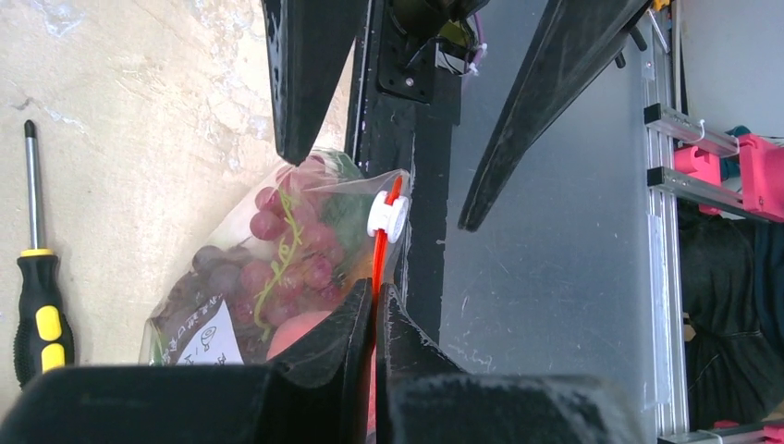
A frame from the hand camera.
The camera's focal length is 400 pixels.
- end effector to the yellow-and-black screwdriver axial: 3.9 cm.
- required lateral move for the yellow-and-black screwdriver: Left.
